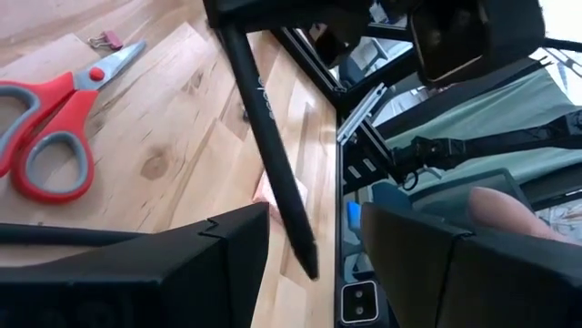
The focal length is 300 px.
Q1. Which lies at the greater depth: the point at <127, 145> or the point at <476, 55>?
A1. the point at <127, 145>

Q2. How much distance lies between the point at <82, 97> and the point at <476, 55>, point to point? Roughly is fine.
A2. 24 cm

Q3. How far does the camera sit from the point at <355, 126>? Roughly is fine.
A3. 58 cm

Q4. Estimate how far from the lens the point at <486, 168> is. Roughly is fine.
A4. 179 cm

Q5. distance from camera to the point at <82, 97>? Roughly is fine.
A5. 21 cm

